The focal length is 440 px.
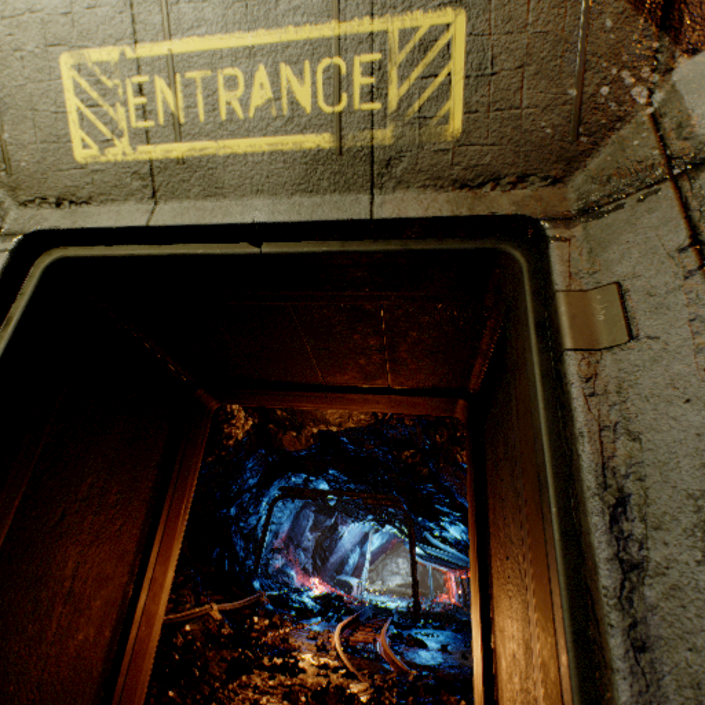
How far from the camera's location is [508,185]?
4.90ft

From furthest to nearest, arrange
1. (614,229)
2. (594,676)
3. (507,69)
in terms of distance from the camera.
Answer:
(507,69), (614,229), (594,676)

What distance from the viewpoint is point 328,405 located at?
125 inches

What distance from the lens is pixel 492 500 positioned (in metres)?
2.29

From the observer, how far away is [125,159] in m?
1.64

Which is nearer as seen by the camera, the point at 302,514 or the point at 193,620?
the point at 193,620

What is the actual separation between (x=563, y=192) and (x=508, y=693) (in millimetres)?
1943

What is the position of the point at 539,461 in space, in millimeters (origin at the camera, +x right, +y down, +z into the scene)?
(520, 305, 1273)

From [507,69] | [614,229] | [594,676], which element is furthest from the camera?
[507,69]

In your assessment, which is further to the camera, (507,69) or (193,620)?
(193,620)

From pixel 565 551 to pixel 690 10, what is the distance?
1.57 meters

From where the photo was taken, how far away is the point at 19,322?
1654 millimetres

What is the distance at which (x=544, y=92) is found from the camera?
1.41m

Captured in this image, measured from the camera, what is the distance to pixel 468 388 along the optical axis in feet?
9.14

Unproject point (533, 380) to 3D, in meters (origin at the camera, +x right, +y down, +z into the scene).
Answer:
(0.54, 0.08, 1.34)

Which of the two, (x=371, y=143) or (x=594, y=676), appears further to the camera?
(x=371, y=143)

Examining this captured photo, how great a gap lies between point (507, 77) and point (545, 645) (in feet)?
5.41

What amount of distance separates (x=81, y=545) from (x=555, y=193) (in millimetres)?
2541

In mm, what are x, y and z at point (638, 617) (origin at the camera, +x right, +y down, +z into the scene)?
(581, 540, 947)

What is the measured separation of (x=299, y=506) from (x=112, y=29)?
19.6m

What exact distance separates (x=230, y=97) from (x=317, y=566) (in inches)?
996

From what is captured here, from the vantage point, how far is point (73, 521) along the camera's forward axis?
2.04 meters

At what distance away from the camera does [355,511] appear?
21674mm
